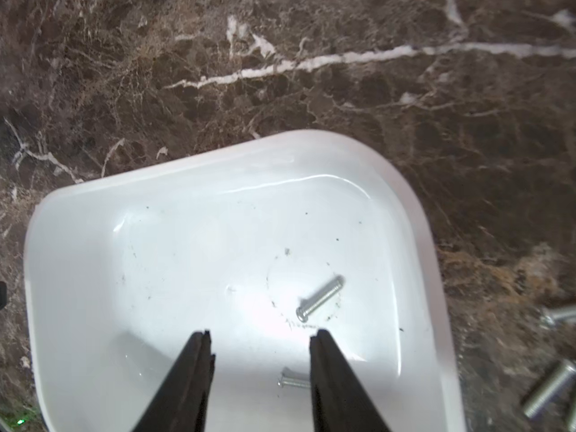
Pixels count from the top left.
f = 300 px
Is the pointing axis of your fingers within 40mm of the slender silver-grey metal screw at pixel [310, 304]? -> No.
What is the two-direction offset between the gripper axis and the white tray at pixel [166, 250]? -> Left 70mm, down 65mm.
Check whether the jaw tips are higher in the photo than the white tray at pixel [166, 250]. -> No.
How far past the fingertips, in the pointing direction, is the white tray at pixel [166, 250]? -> Roughly 124mm.
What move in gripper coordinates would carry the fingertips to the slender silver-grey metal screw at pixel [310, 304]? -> Right 34mm, down 63mm, forward 74mm.
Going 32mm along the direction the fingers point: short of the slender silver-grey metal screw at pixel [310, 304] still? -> Yes.
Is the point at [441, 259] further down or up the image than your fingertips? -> Up.
